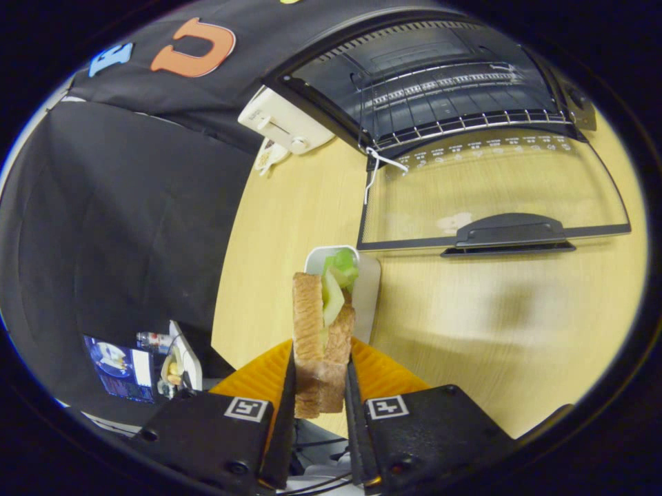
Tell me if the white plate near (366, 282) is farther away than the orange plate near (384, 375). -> yes
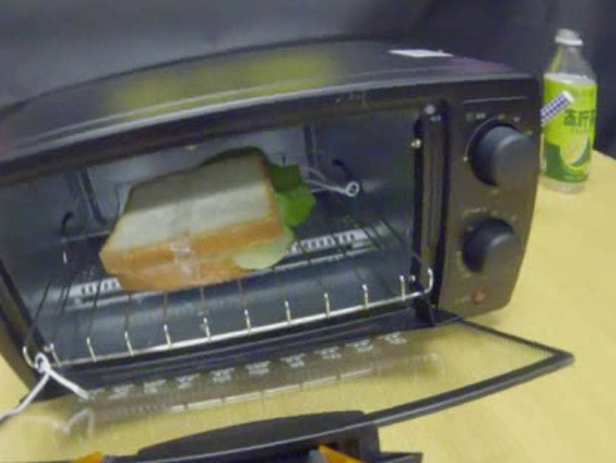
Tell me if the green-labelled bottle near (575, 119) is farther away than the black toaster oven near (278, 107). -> yes
